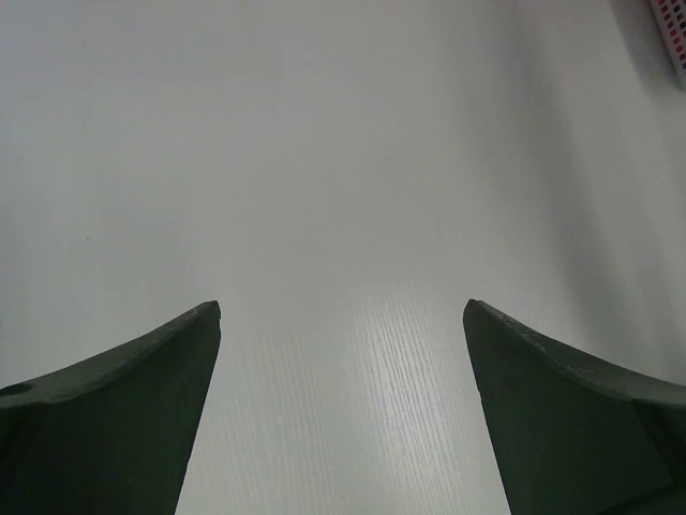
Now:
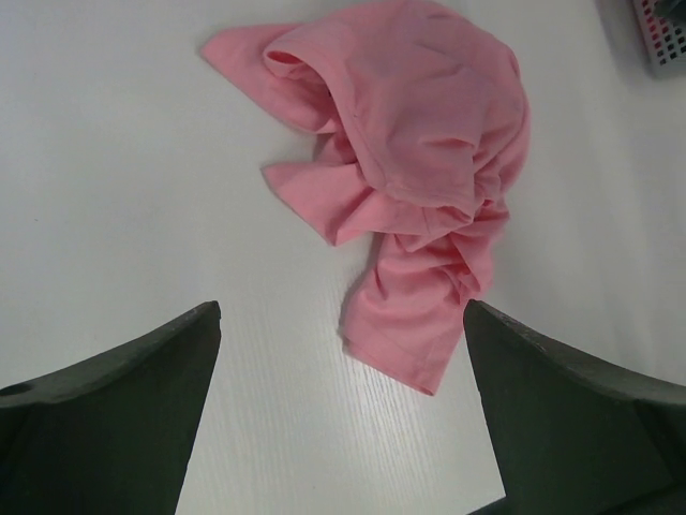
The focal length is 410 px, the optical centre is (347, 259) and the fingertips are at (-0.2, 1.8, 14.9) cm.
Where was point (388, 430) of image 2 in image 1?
[415, 441]
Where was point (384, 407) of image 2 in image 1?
[410, 417]
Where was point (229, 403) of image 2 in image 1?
[260, 411]
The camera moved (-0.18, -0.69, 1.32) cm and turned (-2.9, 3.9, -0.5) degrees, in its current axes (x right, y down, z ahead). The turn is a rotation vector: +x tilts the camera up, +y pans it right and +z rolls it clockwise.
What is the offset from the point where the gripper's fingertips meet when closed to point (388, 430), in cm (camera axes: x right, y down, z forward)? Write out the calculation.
Match in image 1: (415, 441)
Lens distortion: small
With the camera's turn undone = (415, 441) rotated by (2.9, -3.9, 0.5) degrees = (384, 416)
Disparity in y = 416 - 430 = -14 px
Pixels from centre = 416 - 259 = 157 px
Depth = (focal length * move down - pixels from centre * move ahead) / disparity = (410 * (-0.69) - 157 * 1.32) / (-14) = (-282.9 - 207.24) / (-14) = -490.14 / (-14) = 35.0 cm
Right of the camera ≈ 3.6 cm
Down from the camera ≈ 14.8 cm
From the fingertips = (right, down, depth) - fingertips = (3.6, 14.8, 35.0) - (-0.2, 1.8, 14.9) = (3.8, 13.0, 20.1) cm
Would closing now pinch that exact spot? no
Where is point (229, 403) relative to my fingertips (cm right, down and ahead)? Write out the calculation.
Match in image 1: (260, 411)
Lens distortion: small
With the camera's turn undone = (260, 411) rotated by (2.9, -3.9, 0.5) degrees = (231, 389)
Disparity in y = 389 - 403 = -14 px
Pixels from centre = 389 - 259 = 130 px
Depth = (focal length * move down - pixels from centre * move ahead) / disparity = (410 * (-0.69) - 130 * 1.32) / (-14) = (-282.9 - 171.6) / (-14) = -454.5 / (-14) = 32.5 cm
Right of the camera ≈ -9.4 cm
Down from the camera ≈ 11.6 cm
From the fingertips = (right, down, depth) - fingertips = (-9.4, 11.6, 32.5) - (-0.2, 1.8, 14.9) = (-9.2, 9.8, 17.6) cm
Would closing now pinch that exact spot? no
